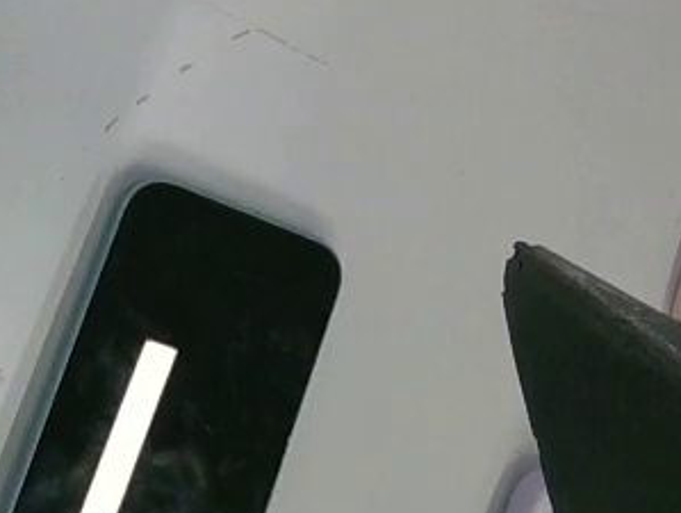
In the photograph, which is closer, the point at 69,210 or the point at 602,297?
the point at 602,297

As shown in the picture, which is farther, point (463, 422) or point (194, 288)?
point (463, 422)

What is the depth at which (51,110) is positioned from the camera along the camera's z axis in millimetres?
223

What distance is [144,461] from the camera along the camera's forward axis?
23.9 cm

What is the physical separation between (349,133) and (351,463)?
100 millimetres

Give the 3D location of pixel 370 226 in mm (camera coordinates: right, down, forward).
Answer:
(8, -9, 272)

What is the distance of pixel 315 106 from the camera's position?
0.26m

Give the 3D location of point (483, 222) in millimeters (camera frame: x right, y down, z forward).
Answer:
(45, -12, 292)

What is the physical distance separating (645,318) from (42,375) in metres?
0.16

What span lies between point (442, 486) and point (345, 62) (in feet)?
0.45

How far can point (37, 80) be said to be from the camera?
22.1 centimetres

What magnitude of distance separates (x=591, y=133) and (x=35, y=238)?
189 millimetres

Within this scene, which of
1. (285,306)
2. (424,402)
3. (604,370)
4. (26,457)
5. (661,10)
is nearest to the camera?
(604,370)

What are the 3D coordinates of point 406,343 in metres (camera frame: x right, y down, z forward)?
(0.020, 0.026, 0.282)

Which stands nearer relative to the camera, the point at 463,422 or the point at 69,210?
the point at 69,210

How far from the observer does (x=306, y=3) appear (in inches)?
10.03

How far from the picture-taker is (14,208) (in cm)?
22.1

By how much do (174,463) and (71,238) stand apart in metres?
0.07

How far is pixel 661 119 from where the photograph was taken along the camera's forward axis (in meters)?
0.33

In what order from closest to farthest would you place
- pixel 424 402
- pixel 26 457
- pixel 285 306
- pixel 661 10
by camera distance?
pixel 26 457 < pixel 285 306 < pixel 424 402 < pixel 661 10

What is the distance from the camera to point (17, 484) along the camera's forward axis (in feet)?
0.73

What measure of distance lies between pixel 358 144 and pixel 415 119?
22 millimetres

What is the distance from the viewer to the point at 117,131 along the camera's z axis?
0.23 m
